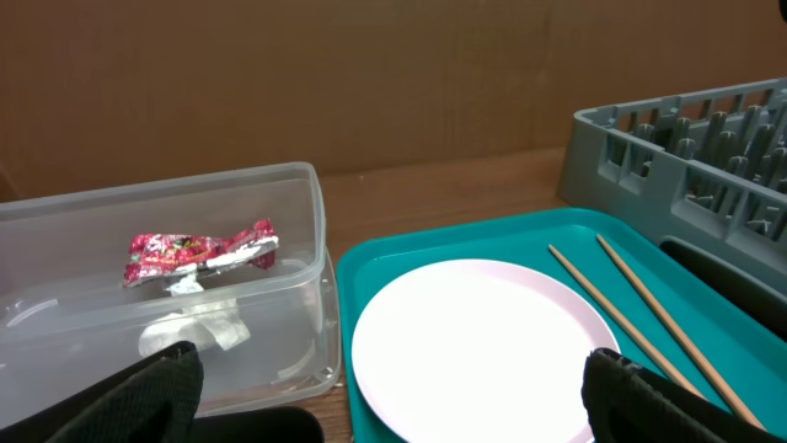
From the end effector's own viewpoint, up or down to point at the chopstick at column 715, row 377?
down
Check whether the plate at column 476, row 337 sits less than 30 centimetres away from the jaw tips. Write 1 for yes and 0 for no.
1
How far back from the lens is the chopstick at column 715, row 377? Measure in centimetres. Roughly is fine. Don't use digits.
twenty-seven centimetres
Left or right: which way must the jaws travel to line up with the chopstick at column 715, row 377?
right
